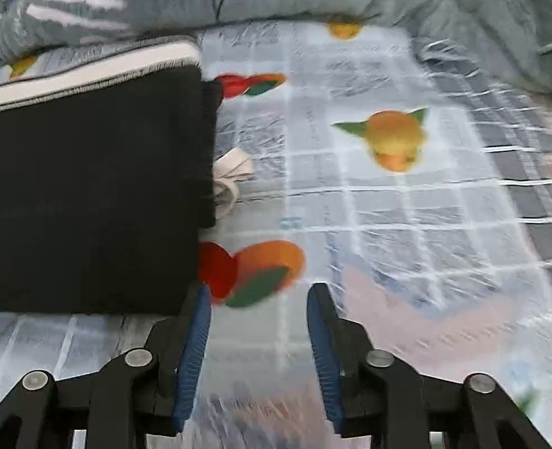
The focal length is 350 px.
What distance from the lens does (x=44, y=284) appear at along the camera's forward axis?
0.556 feet

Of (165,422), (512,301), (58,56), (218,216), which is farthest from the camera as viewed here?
(58,56)

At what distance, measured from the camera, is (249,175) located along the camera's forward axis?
259 millimetres

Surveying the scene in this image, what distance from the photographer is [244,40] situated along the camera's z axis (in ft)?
1.313

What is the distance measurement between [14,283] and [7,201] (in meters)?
0.068

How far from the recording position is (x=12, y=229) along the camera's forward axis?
18.3 cm

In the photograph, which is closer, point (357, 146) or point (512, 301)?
point (512, 301)

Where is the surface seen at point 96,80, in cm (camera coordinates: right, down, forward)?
(-15.6, -12.5, 25.8)

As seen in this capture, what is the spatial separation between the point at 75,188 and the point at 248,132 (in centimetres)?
15.3

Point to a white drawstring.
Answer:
[233, 172]

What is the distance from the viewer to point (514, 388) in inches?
5.43

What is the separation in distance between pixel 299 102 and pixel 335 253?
0.587 feet

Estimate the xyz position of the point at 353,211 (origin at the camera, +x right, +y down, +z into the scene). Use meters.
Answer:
(0.052, -0.009, 0.229)

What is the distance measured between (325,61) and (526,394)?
380mm

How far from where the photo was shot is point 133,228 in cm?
18.3

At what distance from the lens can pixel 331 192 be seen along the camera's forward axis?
24.1cm

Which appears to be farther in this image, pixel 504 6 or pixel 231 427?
pixel 504 6

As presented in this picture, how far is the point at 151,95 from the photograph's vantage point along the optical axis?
238 millimetres
